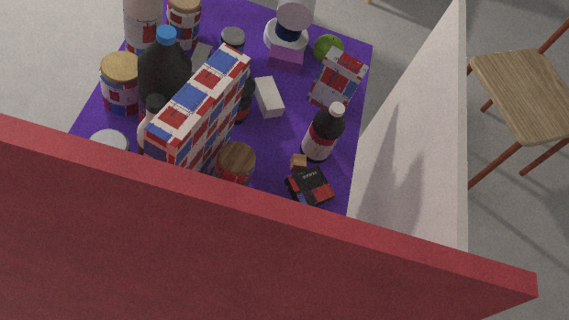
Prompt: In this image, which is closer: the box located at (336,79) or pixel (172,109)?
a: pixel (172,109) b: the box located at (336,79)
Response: a

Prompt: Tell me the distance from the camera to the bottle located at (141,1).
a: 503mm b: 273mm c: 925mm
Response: c

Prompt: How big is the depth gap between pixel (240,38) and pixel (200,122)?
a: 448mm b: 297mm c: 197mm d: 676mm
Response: b

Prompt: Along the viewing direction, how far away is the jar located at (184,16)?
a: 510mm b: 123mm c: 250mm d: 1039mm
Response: d

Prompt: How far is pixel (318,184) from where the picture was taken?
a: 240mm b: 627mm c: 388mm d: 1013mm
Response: d

